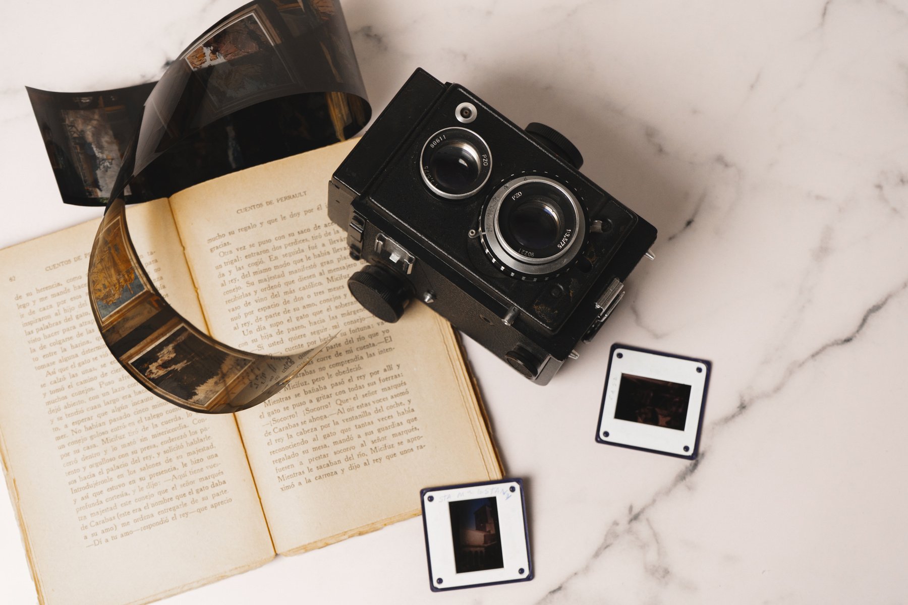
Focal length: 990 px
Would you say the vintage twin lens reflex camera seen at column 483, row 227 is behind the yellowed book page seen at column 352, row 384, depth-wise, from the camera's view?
No.
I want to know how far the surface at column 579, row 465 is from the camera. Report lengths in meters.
0.49 m.
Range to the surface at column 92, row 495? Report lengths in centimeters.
48 cm.
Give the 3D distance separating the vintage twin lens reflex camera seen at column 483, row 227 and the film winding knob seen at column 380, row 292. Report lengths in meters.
0.06 m.
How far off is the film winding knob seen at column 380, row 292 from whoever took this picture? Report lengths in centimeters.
45 cm.
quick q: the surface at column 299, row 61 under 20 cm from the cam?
No.
